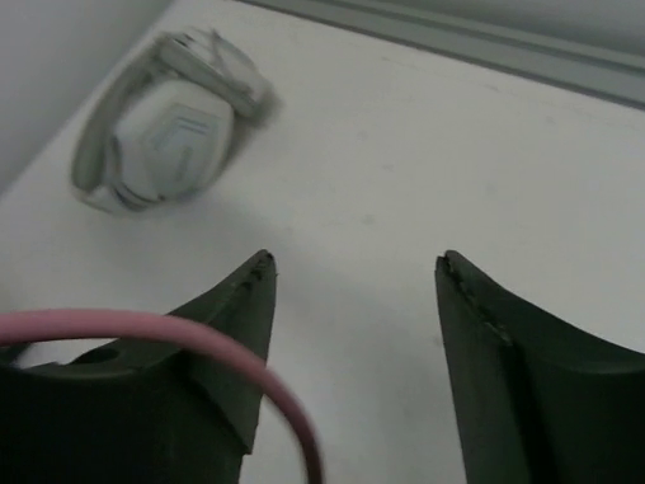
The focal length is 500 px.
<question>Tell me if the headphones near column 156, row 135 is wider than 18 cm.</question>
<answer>no</answer>
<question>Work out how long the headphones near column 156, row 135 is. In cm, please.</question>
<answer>18.3 cm</answer>
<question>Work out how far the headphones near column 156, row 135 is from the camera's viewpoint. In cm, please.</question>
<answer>40.9 cm</answer>
